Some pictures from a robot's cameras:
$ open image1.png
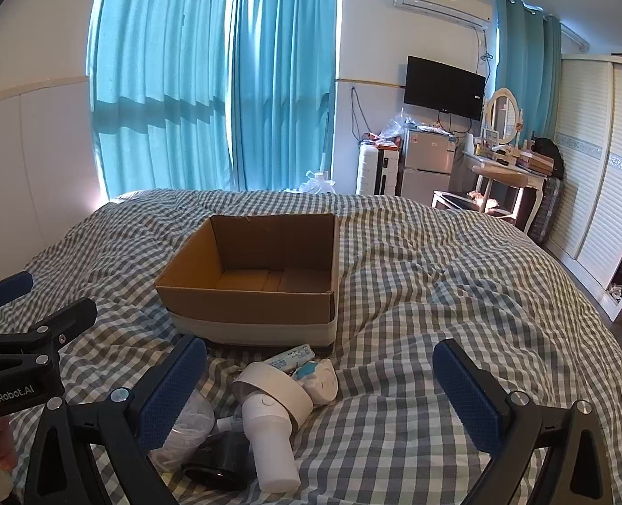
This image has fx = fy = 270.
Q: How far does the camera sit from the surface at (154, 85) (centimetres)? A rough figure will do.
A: 108 centimeters.
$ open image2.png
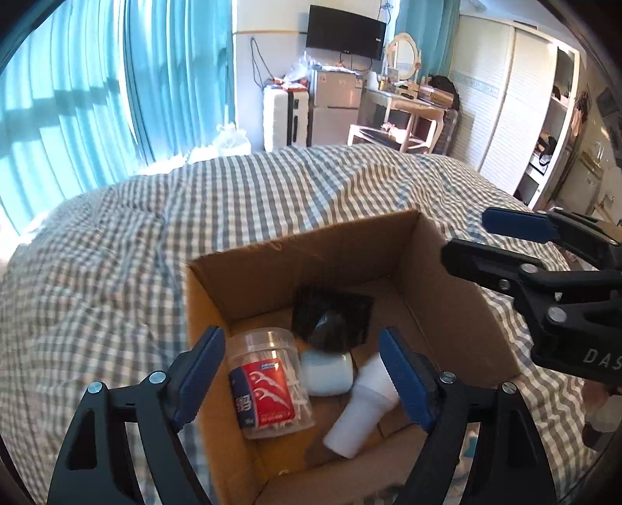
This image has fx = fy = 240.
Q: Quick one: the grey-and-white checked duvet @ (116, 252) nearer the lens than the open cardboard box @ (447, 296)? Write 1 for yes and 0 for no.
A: 0
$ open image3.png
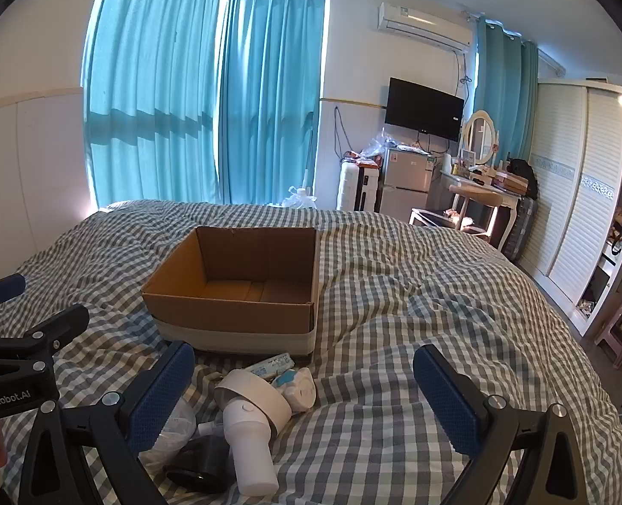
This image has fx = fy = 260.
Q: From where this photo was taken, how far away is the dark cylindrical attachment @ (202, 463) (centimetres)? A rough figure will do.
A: 16 centimeters.
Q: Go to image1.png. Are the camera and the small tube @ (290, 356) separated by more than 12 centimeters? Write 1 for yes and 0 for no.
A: 1
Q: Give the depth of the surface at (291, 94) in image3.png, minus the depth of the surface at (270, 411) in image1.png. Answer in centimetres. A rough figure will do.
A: 188 centimeters.
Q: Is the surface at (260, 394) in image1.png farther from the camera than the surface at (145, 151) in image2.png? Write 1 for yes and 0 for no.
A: 0
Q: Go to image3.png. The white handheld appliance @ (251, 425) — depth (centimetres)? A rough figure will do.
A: 19 centimeters.
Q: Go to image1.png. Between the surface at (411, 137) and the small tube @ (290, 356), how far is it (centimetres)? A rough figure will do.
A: 193 centimeters.
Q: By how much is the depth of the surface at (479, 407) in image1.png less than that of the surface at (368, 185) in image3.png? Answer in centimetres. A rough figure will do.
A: 187 centimeters.
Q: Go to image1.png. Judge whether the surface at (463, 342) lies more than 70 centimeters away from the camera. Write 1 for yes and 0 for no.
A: 0
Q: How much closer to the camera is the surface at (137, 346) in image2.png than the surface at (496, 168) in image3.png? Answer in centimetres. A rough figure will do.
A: 185 centimeters.
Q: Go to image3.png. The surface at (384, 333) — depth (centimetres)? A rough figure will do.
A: 35 centimeters.
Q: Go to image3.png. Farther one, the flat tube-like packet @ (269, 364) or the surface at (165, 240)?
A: The surface at (165, 240).
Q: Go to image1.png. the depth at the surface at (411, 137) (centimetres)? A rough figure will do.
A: 178 centimeters.
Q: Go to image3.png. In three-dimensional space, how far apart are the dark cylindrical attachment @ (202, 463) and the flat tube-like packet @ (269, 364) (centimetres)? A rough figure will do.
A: 14 centimeters.
